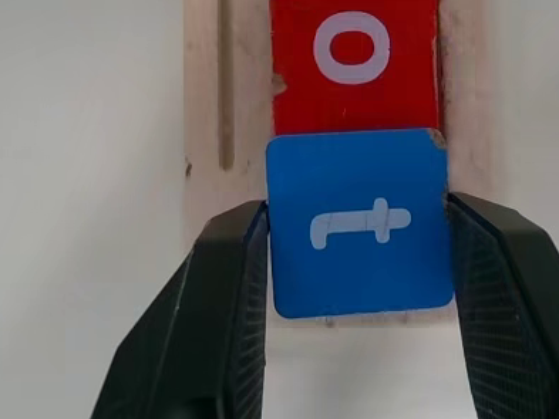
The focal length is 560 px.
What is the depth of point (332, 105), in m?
0.104
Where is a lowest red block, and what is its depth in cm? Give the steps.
Position in the image: (353, 40)
Endpoints: (273, 58), (434, 54)
Size in pixels = √((434 - 273)² + (58 - 54)²) = 161 px
Physical size ≈ 3.1 cm
Distance = focal length × physical size / size in pixels = 560 × 3.1 / 161 = 10.8 cm
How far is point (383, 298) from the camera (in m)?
0.097
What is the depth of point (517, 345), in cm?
6.6
